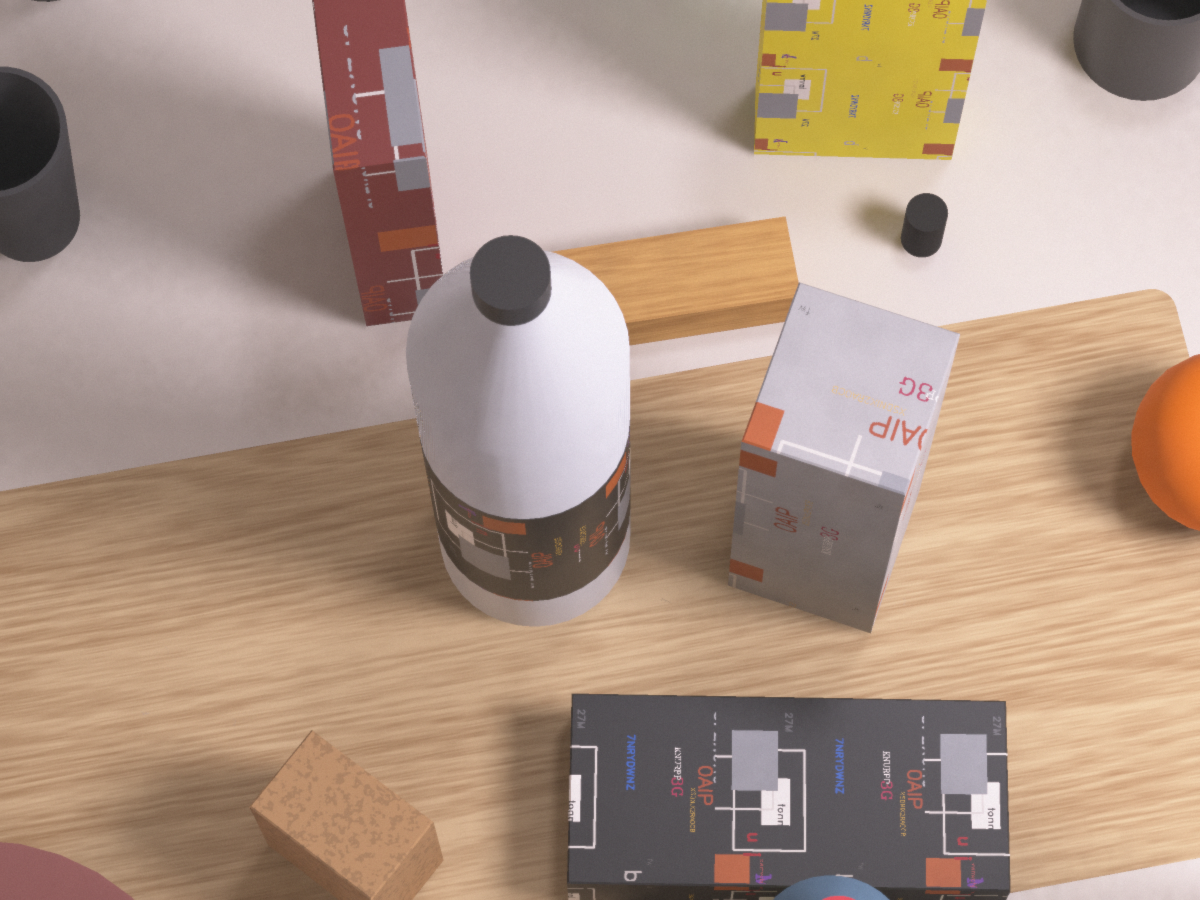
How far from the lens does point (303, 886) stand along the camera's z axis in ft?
4.607

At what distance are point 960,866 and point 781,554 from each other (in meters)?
0.156

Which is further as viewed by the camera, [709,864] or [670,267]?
[670,267]

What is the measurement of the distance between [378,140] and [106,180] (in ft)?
0.781

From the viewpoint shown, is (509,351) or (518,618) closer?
(509,351)

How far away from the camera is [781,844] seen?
4.497 feet

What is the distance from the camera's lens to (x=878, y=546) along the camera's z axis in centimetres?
132.5

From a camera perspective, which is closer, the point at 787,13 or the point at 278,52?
the point at 787,13

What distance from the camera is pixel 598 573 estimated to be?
140.6 centimetres

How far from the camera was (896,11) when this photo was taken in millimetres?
1379

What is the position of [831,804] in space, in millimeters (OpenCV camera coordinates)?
(101, 155, 1377)

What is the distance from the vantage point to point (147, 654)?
4.728ft

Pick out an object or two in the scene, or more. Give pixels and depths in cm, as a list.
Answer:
- cap [924,225]: 147.6 cm

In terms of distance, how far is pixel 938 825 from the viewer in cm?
137.3

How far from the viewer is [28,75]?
143.4 centimetres

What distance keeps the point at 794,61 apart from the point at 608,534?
0.236 meters

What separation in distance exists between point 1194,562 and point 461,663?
340 mm

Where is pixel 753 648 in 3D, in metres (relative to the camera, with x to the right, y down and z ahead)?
(0.070, 0.091, 1.439)
